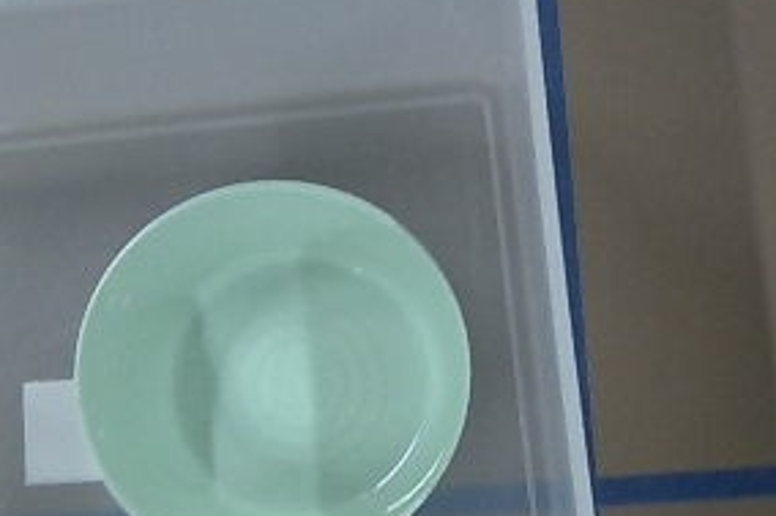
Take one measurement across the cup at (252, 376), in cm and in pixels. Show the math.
Physical size ≈ 12.1 cm
Edges: (77, 376), (468, 376)
Apparent size = 468 - 77 = 391 px
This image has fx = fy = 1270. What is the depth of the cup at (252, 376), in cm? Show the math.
Distance from the camera = focal length · physical size / apparent size = 1270 · 12.1 / 391 = 39.3 cm
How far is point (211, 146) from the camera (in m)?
0.440
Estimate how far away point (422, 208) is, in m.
0.437
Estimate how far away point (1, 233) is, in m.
0.437
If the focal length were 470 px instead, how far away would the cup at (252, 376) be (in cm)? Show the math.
Distance from the camera = focal length · physical size / apparent size = 470 · 12.1 / 391 = 14.5 cm
